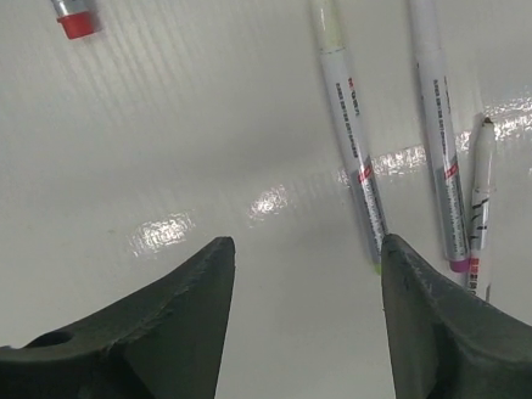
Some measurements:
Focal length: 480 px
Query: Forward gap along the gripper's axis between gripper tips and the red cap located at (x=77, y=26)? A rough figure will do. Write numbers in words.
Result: six centimetres
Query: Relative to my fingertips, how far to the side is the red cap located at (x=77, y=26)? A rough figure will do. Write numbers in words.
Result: left by eight centimetres
